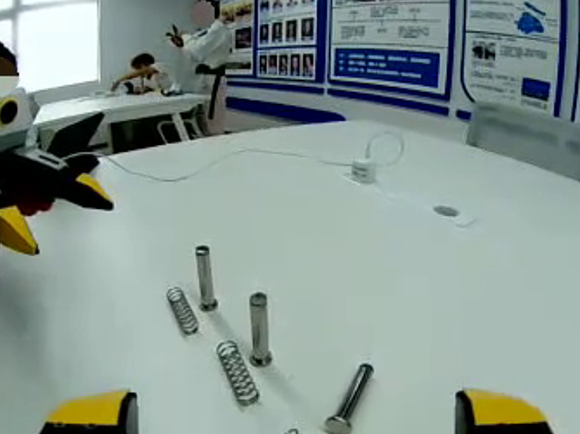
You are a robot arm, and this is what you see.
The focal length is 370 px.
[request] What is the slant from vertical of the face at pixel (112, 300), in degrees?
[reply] 90
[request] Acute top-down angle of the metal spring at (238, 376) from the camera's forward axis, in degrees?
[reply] 25
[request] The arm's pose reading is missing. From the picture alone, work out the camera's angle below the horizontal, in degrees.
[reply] 24
